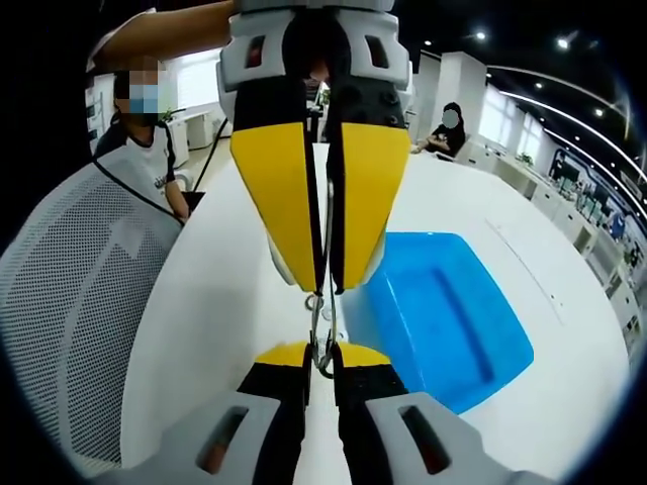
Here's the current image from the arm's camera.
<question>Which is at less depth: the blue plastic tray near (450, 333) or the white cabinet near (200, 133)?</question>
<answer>blue plastic tray</answer>
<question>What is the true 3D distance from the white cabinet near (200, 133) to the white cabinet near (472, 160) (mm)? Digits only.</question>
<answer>5115</answer>
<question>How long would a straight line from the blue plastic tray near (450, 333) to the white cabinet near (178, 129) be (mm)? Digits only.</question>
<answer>3712</answer>
